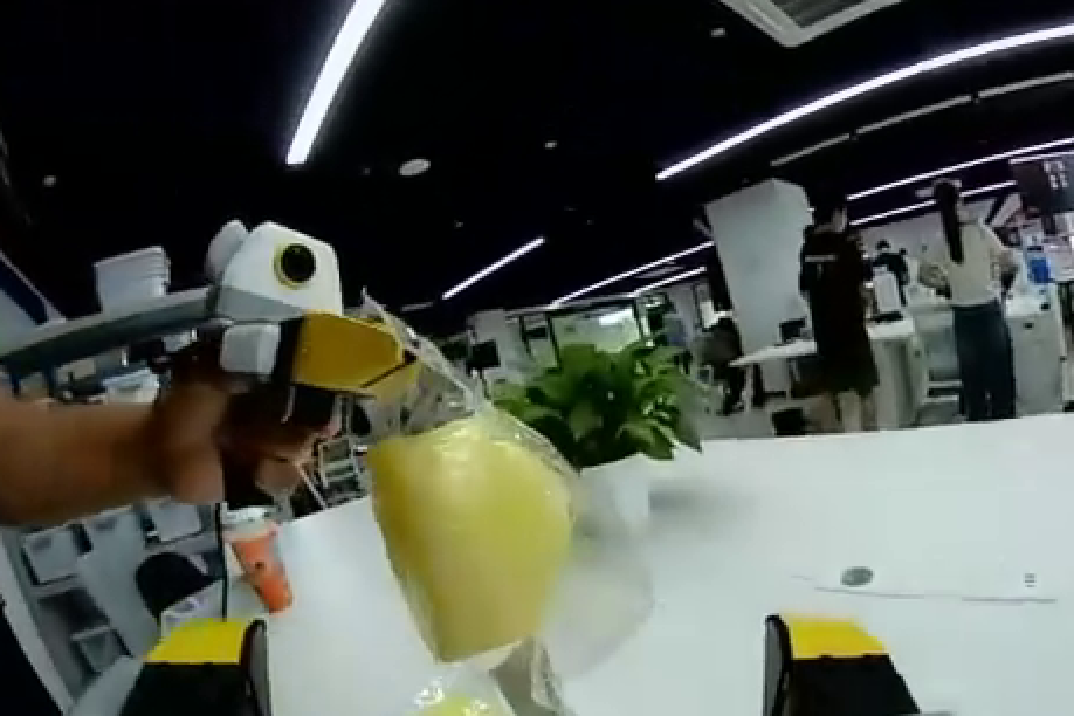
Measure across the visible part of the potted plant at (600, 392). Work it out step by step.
Real span ≈ 23.5 cm
Edges: (559, 356), (671, 456)
Span in the image = √((671 - 559)² + (456 - 356)²) = 150 px
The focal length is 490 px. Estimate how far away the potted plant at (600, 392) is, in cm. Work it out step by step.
Depth = focal length × real span / span in the image = 490 × 23.5 / 150 = 76.8 cm
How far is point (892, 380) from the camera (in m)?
2.518
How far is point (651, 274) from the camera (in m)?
5.795
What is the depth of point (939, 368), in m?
2.183
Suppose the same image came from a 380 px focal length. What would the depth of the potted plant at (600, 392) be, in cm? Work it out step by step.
Depth = focal length × real span / span in the image = 380 × 23.5 / 150 = 59.5 cm
